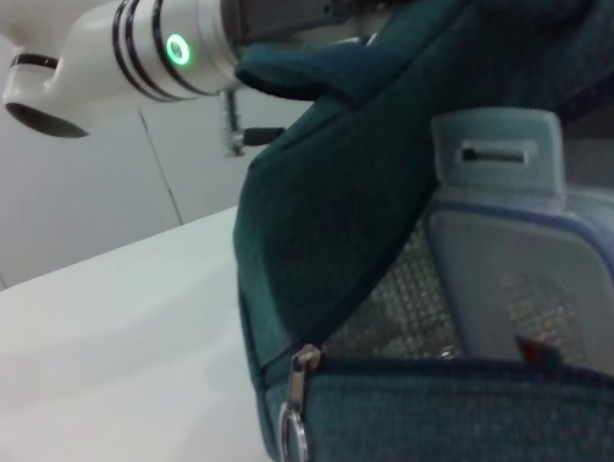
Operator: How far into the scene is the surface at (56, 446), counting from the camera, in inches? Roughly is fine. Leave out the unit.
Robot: 17
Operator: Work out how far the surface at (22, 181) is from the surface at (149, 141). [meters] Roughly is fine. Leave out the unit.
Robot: 0.25
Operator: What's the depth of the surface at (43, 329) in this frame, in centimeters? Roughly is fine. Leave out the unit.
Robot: 61
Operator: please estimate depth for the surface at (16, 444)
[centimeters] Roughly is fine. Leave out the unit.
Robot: 46
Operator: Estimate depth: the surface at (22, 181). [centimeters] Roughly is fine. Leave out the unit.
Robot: 142
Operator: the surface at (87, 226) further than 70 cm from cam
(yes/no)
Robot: yes
